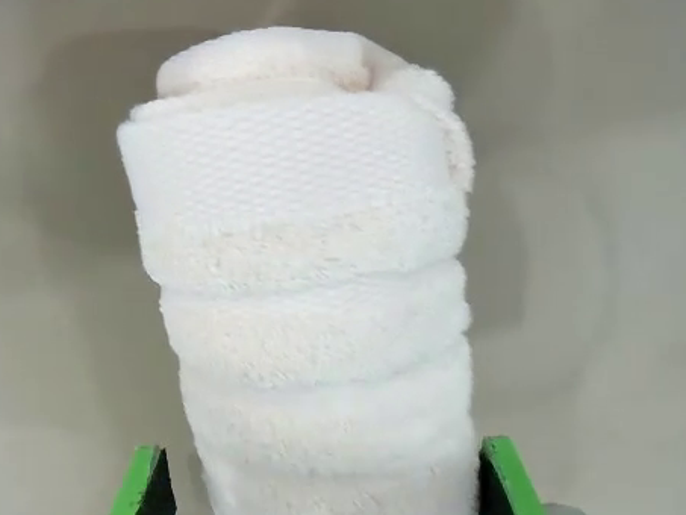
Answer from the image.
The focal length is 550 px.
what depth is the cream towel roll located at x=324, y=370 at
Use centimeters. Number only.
10.1
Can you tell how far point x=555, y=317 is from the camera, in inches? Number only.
6.9
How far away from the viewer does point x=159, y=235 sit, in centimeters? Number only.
10.2
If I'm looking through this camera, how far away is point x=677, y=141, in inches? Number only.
6.8
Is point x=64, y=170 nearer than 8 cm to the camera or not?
no
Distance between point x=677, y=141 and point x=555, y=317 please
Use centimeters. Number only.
8.0
